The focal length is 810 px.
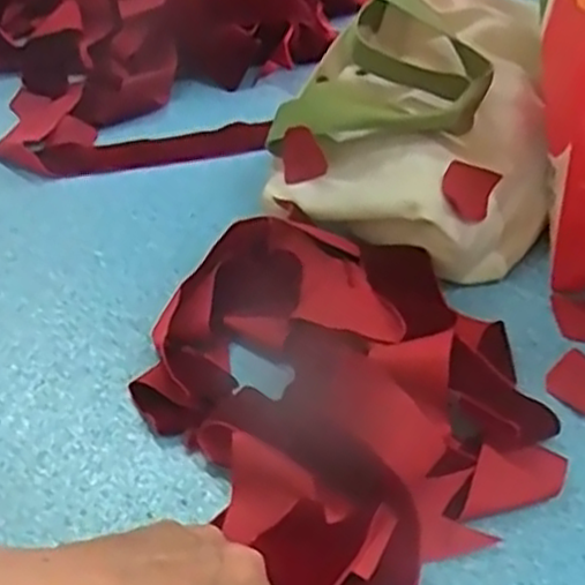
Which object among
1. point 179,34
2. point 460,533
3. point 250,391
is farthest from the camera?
point 179,34

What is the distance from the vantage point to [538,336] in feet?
1.518

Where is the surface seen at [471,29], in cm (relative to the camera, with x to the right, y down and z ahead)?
(11.6, -17.2, 54.9)

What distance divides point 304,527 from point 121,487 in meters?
0.094

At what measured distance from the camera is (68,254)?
51.2cm

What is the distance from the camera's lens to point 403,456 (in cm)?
37.6

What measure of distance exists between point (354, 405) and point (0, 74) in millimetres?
467

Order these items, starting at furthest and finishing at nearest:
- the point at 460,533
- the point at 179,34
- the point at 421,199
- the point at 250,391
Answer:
the point at 179,34 > the point at 421,199 > the point at 250,391 > the point at 460,533

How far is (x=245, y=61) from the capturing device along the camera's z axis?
2.204 feet

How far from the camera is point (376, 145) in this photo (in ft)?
1.661

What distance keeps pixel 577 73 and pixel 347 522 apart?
10.58 inches

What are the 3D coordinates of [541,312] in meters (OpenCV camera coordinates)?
(0.144, 0.012, 0.482)

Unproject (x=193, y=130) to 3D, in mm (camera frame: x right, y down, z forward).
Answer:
(-78, -126, 634)

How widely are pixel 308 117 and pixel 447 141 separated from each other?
0.289ft

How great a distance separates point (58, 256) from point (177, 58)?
9.16 inches

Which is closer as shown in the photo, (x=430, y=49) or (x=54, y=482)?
(x=54, y=482)

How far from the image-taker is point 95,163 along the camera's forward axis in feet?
1.953

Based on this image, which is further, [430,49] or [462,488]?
[430,49]

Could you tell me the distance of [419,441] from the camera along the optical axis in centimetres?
38.5

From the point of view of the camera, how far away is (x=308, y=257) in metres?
0.488

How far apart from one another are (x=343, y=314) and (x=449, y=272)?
3.02 inches

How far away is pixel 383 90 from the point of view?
1.761ft

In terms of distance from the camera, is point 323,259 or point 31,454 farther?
point 323,259
